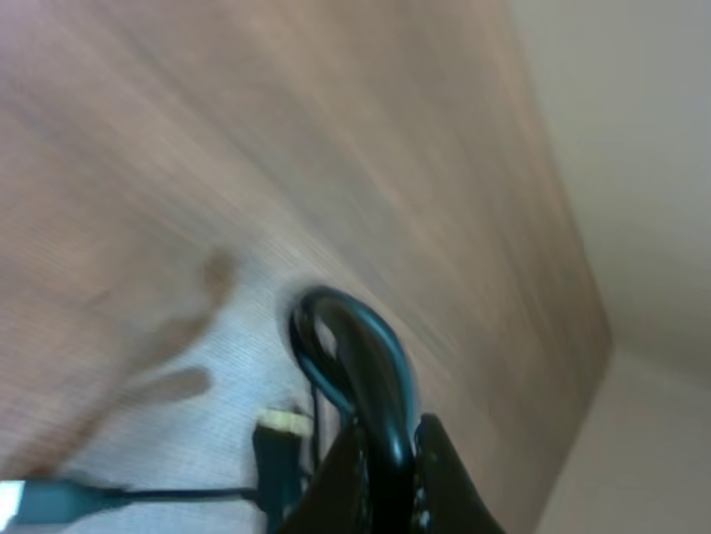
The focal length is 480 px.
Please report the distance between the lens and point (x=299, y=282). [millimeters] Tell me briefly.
The depth of point (x=299, y=282) is 295 millimetres.
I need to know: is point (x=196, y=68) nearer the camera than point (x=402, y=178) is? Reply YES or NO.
YES
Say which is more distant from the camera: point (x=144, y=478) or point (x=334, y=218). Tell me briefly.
Depth comparison of point (x=144, y=478) and point (x=334, y=218): the farther is point (x=334, y=218).
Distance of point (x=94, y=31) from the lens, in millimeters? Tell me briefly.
From the viewpoint of this photo, point (x=94, y=31) is 195 millimetres away.
